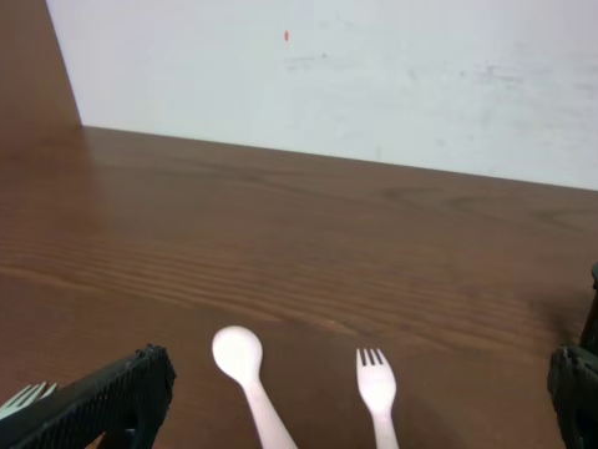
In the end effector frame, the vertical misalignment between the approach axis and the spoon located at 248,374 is 143 mm down.
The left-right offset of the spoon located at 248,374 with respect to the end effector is 75 mm to the left.
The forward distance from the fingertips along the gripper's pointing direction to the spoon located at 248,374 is 133 mm.
